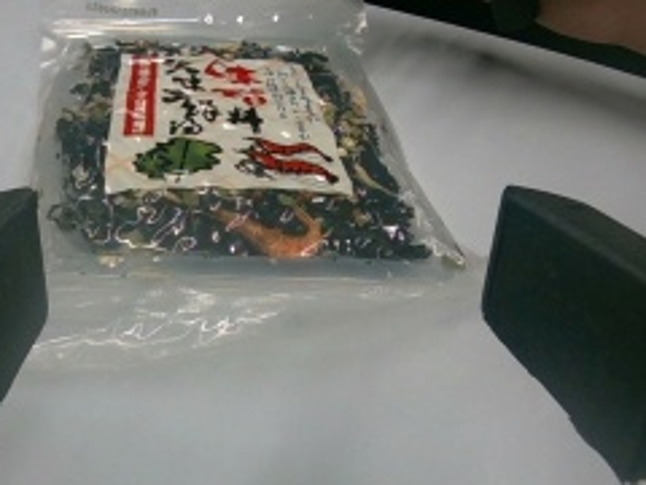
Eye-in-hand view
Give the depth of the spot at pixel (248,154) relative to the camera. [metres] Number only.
0.245

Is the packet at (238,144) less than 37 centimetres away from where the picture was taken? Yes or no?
yes

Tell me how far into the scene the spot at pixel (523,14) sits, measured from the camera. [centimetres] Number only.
35.9

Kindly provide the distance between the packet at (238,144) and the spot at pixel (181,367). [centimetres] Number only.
10.9

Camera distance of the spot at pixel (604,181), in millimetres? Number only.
317

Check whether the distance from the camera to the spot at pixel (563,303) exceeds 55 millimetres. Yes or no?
yes

